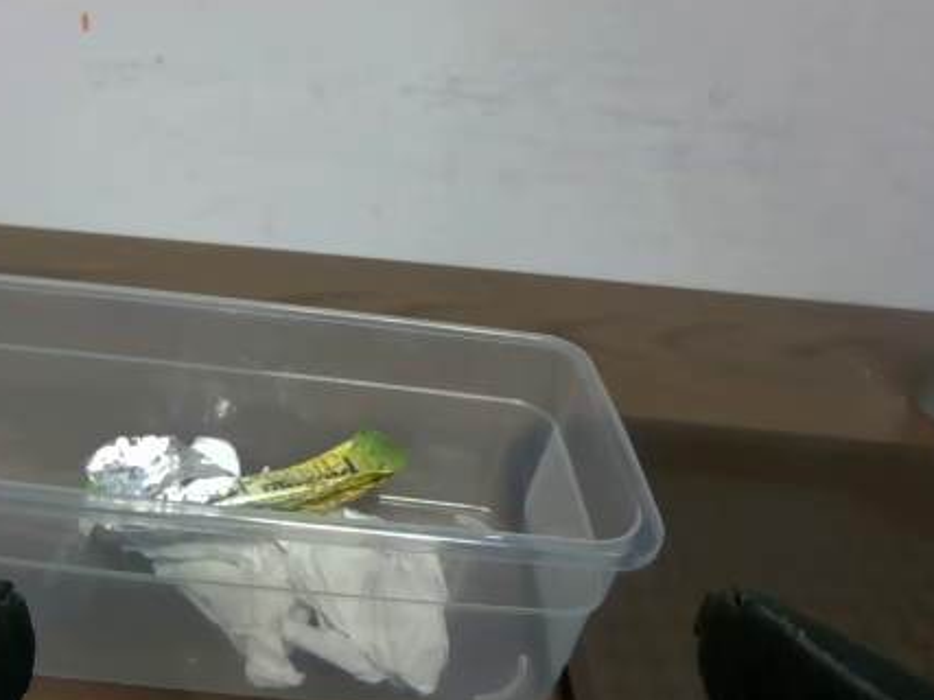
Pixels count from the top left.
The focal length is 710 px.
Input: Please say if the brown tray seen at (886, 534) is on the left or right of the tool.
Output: Right.
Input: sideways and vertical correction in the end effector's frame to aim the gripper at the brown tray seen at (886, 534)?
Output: Right: 0.274 m / down: 0.167 m.
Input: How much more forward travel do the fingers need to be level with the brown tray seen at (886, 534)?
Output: 0.223 m.
